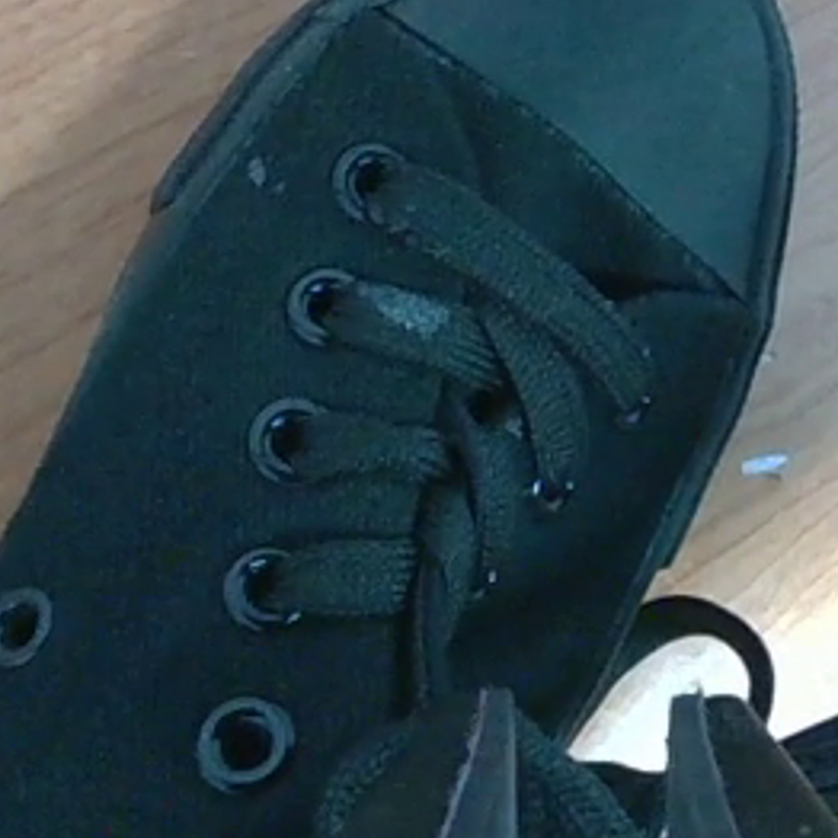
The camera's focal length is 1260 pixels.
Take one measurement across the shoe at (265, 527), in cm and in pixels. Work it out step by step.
Physical span ~ 7.8 cm
Endpoints: (61, 420), (593, 699)
Span in pixels = sqrt((593 - 61)**2 + (699 - 420)**2) = 601 px
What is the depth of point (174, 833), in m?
0.12
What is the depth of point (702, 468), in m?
0.18
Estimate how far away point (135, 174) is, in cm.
17.9
